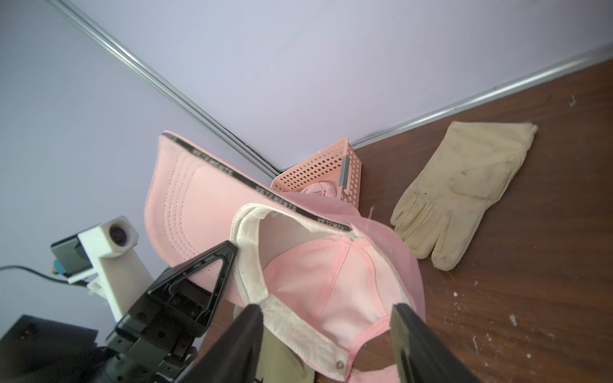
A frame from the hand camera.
To place the white sweatband at the glove, the robot would have to move it horizontally to the right in the image.
The answer for where the glove is vertically in the image relative to the white sweatband is up.
the white sweatband is the destination; in depth from the camera, the glove goes closer
